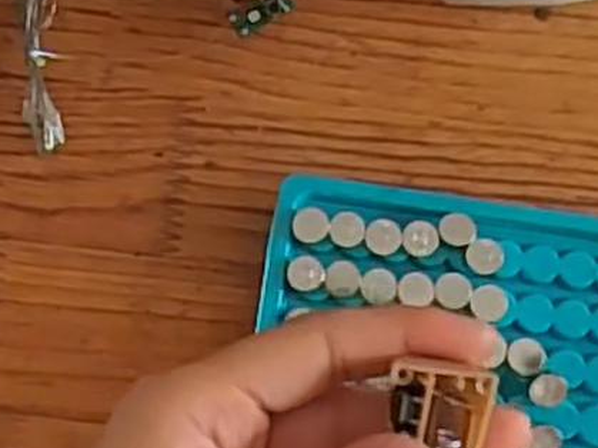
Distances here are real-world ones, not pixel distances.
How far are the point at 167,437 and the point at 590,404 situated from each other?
0.540 ft

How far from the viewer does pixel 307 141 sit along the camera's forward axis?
32.7cm

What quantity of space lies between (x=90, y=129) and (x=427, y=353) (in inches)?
6.59

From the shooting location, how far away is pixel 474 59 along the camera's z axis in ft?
1.095

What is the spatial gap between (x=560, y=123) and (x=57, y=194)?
0.169 m

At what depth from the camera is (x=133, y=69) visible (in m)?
0.328

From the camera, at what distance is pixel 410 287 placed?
11.93 inches

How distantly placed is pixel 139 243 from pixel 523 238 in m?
0.124

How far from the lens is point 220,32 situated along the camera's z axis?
329mm

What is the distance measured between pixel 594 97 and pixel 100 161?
166mm

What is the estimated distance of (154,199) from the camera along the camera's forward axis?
32.4 cm

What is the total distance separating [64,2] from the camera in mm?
326

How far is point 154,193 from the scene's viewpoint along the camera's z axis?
1.066 feet

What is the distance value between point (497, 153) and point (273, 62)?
0.081 meters

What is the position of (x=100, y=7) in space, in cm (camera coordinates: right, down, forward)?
(-6.7, -7.3, 32.7)

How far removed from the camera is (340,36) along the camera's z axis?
0.333m

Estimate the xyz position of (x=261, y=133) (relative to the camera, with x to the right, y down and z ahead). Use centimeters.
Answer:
(-1.3, -3.0, 32.7)

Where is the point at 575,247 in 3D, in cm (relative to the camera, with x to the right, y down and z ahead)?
(8.6, 0.7, 31.2)
